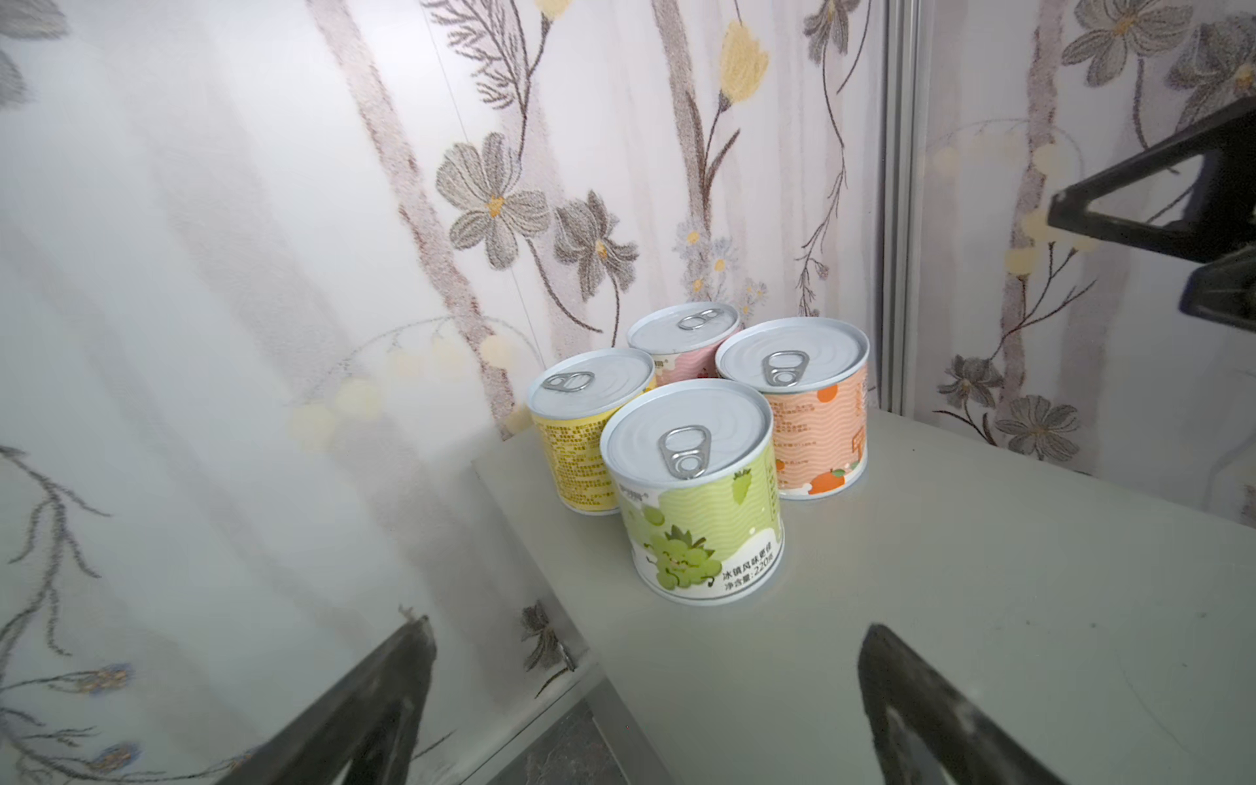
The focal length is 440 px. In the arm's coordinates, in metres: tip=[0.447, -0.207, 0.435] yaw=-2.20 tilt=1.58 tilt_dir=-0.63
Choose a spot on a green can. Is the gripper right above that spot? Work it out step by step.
Green can: at (701, 502)
Where the gripper would land: below the picture
Offset right in the picture ~ 0.019 m
Offset up in the picture ~ 0.066 m
Picture right, in the arm's axes = (cos(yaw), sin(yaw)) = (cos(-2.20), sin(-2.20)) = (-0.589, -0.808)
Picture up, in the arm's axes = (-sin(yaw), cos(yaw)) = (0.808, -0.589)
Move = offset right * picture right + offset up * picture up = 0.019 * (-0.589, -0.808) + 0.066 * (0.808, -0.589) = (0.042, -0.054) m
New position = tip + move = (0.447, -0.207) + (0.042, -0.054) = (0.489, -0.261) m
Length of the move = sqrt(0.042**2 + (-0.054)**2) = 0.068 m
Lined up (within 0.02 m)? 0.068 >= 0.02, so no
